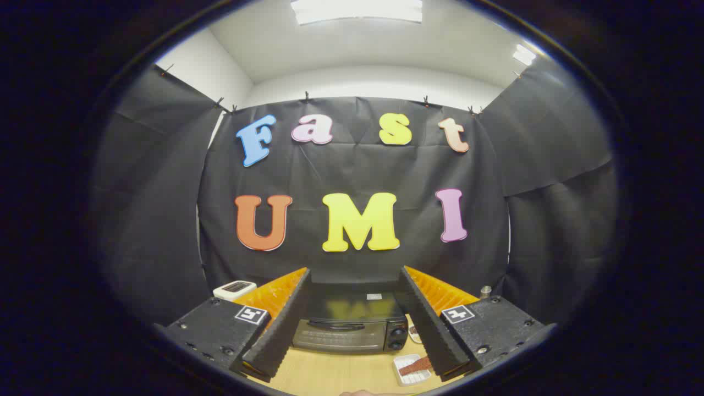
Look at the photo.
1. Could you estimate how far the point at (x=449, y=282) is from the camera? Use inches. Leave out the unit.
27.2
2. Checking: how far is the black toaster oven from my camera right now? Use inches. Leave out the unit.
12.9
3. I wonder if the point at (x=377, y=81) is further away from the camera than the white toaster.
Can't see any white toaster.
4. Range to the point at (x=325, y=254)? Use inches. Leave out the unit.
28.2
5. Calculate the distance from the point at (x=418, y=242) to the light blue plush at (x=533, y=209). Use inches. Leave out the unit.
Not visible.
